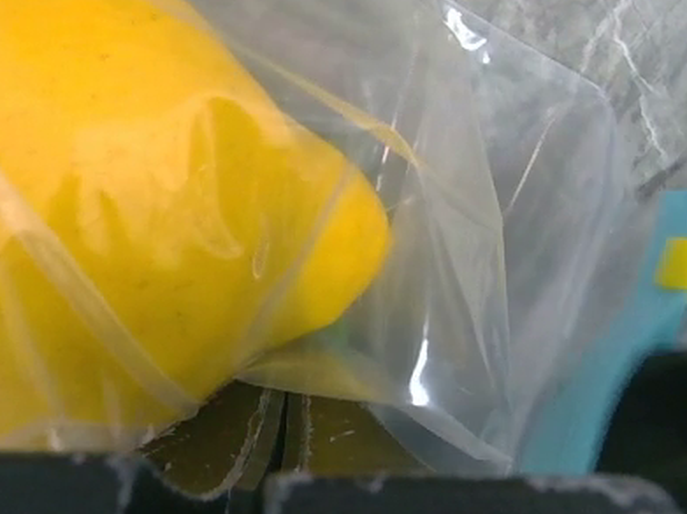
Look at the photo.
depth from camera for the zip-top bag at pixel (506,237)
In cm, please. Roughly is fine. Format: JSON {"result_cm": 17}
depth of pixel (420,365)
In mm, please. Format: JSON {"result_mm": 168}
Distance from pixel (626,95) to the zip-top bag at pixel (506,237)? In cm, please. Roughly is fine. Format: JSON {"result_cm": 5}
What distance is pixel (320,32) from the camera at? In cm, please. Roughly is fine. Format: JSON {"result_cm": 14}
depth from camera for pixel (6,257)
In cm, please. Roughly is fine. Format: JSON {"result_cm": 9}
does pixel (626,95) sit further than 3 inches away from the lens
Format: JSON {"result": true}
